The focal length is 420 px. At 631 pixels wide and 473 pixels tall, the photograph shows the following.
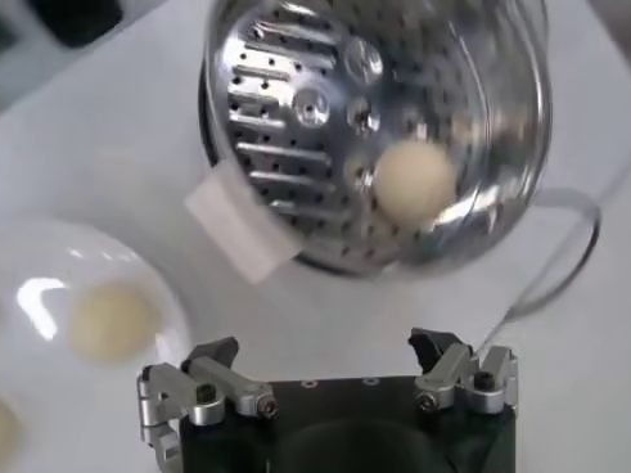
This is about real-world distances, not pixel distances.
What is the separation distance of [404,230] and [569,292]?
39.3cm

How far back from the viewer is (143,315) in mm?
451

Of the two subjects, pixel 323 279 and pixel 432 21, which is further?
pixel 323 279

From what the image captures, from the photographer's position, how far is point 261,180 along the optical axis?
0.365 m

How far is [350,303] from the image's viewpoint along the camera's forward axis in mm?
546

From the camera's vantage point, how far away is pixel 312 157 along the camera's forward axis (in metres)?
0.381

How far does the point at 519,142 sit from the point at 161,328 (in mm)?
405

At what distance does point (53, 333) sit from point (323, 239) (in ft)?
0.978

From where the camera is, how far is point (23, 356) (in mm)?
415

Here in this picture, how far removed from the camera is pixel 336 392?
154 millimetres

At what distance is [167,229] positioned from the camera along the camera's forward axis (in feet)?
1.561

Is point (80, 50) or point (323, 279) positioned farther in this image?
point (80, 50)

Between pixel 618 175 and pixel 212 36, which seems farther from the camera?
pixel 618 175

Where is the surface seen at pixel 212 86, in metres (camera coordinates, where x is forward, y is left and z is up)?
(0.295, 0.072, 0.104)

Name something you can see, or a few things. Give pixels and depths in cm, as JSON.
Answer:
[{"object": "steamer", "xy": [300, 117], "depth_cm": 37.9}]

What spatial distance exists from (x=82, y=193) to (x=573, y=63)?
0.717m

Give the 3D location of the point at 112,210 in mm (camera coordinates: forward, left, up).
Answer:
(457, 223, 29)

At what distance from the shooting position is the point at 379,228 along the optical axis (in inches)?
15.74
